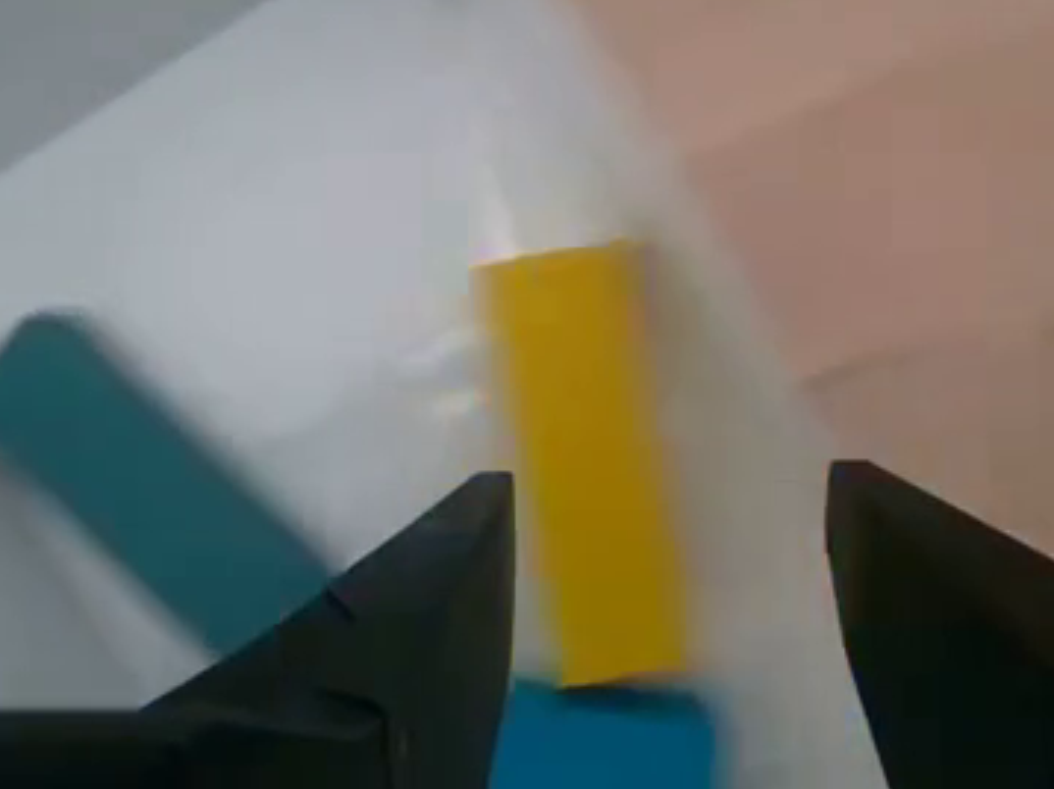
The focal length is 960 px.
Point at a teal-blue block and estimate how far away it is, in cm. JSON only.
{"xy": [69, 416], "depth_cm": 17.3}
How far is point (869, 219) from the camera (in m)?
0.19
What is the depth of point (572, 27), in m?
0.19
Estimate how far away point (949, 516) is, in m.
0.09
